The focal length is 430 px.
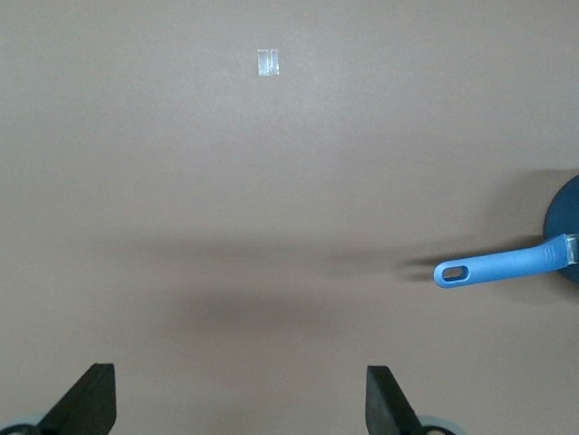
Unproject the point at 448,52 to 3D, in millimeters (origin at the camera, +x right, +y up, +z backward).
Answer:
(192, 200, -518)

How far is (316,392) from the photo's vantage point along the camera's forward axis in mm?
596

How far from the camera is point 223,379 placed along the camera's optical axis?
0.586 m

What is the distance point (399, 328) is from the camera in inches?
22.99

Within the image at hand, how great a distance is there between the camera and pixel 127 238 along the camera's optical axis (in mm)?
542

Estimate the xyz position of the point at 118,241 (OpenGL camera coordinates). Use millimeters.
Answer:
(-223, -31, -542)

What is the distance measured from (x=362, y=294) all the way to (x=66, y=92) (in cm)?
45.4

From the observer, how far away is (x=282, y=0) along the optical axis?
1.630 ft

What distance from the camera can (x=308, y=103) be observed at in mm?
521

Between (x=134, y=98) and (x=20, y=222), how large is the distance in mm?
220

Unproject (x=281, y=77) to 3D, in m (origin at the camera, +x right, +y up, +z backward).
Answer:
(-0.010, 0.170, -0.514)

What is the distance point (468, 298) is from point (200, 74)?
453mm

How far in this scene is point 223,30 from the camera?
0.499 m

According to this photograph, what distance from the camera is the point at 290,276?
1.846 feet

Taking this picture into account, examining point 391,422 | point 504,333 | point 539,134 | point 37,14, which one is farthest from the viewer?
point 504,333

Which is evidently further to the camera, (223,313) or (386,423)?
(223,313)

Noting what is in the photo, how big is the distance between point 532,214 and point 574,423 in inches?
12.35

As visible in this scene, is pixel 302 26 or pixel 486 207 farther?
pixel 486 207

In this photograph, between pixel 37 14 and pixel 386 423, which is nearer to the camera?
pixel 386 423

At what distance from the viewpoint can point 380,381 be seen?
13.7cm

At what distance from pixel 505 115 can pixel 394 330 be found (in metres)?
0.309

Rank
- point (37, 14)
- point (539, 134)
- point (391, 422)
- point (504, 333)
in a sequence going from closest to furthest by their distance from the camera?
point (391, 422) < point (37, 14) < point (539, 134) < point (504, 333)

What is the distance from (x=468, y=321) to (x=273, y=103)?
1.277ft
